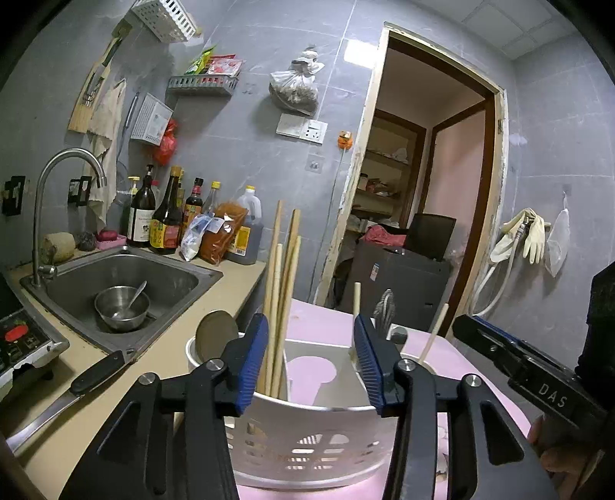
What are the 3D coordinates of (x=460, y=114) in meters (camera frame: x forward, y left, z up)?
(1.308, -1.190, 1.142)

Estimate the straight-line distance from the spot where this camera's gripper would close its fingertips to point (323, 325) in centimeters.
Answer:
35.0

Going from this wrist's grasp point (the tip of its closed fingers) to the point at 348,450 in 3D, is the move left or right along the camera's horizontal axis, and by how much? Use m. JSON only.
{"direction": "right", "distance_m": 0.028}

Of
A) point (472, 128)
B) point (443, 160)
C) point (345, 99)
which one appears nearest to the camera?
point (345, 99)

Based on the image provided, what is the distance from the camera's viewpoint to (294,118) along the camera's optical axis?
0.732m

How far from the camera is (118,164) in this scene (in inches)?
20.38

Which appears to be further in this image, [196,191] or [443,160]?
[443,160]

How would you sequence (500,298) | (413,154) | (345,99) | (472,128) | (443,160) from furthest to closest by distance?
1. (413,154)
2. (443,160)
3. (472,128)
4. (500,298)
5. (345,99)

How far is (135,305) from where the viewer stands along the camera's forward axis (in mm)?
512

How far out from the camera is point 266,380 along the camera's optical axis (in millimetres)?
148

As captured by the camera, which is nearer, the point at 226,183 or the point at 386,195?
the point at 226,183

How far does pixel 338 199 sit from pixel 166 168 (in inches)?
26.45

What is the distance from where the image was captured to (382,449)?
14.1 cm

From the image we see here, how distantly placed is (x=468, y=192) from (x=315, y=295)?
1.202m

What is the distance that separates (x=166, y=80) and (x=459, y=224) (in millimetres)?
1721

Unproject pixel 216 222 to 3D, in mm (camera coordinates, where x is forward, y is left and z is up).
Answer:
(679, 282, 114)

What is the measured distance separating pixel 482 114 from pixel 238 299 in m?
1.805

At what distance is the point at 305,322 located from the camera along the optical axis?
46.1 cm

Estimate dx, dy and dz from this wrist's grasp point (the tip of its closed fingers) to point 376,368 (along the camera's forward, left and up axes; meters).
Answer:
(-0.050, -0.026, -0.006)

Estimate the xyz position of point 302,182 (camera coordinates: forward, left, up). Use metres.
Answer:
(0.793, 0.022, 0.270)

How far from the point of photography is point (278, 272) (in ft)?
0.597

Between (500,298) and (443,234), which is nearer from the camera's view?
(500,298)

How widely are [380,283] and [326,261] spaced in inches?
21.53

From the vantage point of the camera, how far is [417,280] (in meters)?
1.287

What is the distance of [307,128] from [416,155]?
5.375 feet

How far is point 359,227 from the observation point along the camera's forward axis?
2.057m

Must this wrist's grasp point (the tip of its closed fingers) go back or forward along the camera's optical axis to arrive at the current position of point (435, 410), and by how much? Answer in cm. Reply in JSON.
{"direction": "back", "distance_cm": 7.7}
